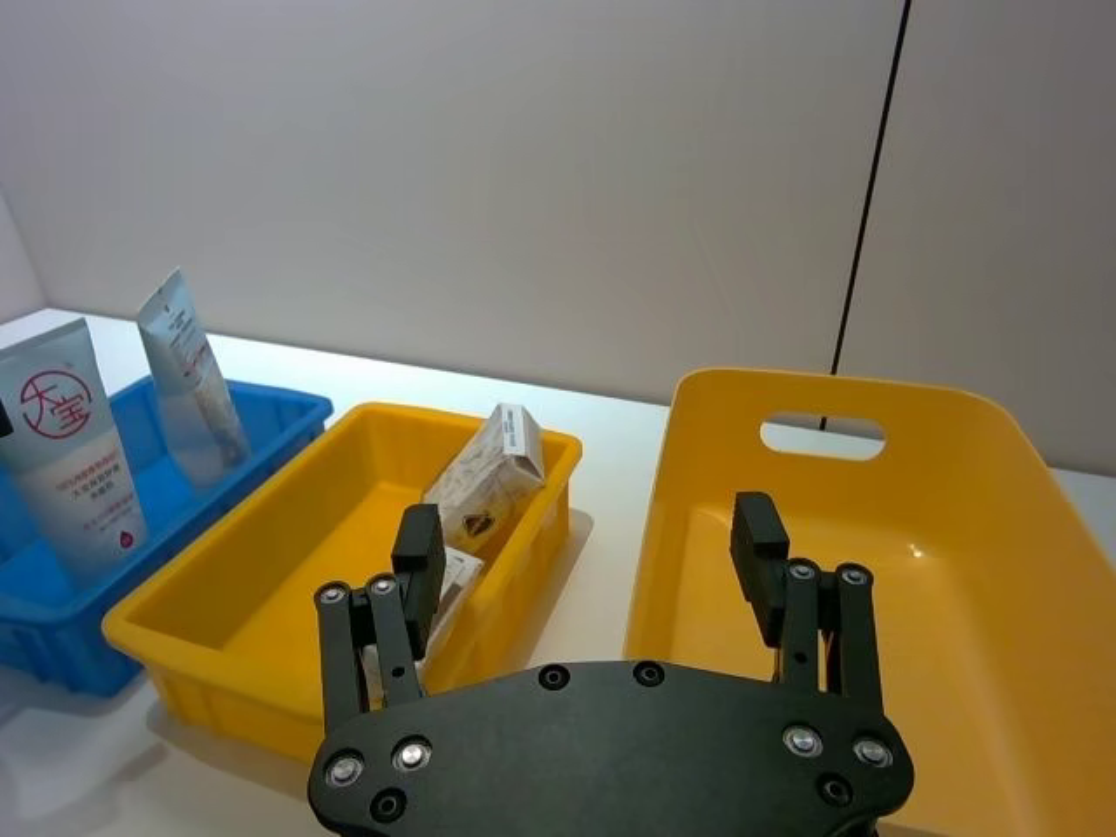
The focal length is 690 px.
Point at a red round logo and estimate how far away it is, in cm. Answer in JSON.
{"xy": [56, 405], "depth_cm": 36.5}
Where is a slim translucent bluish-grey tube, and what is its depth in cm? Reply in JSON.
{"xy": [189, 374], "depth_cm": 44.4}
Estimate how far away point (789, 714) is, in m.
0.108
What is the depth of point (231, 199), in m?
0.703
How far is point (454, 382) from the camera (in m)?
0.696
